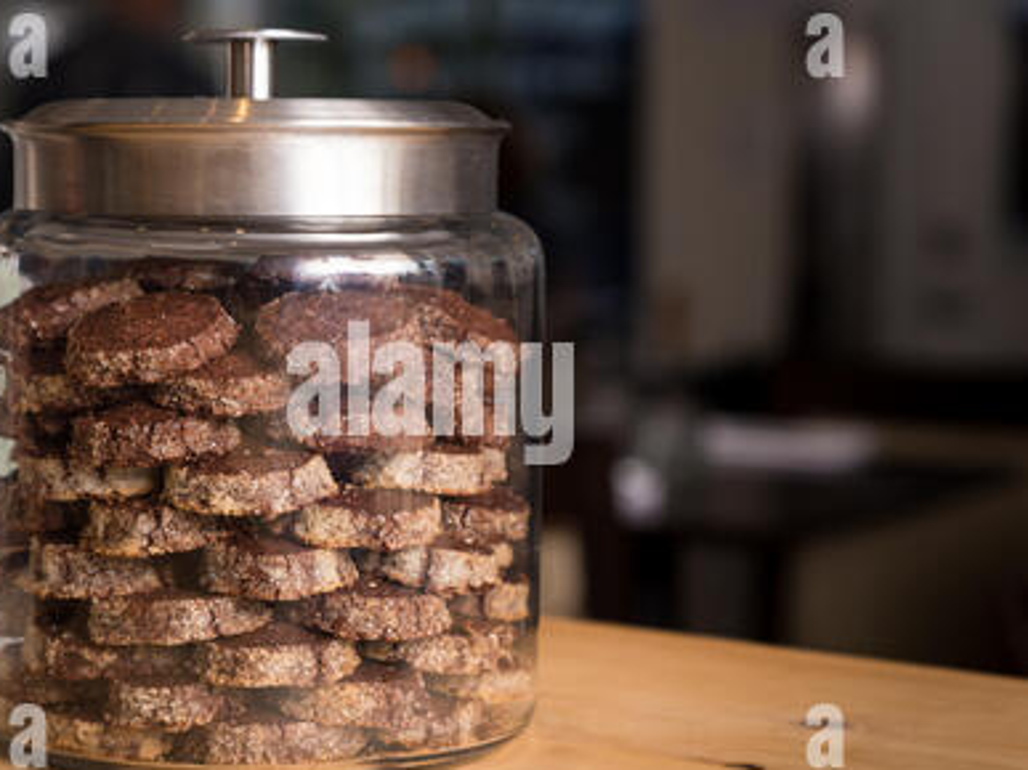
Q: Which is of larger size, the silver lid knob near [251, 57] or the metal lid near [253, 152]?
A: metal lid
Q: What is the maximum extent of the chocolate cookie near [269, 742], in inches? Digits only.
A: 2.7
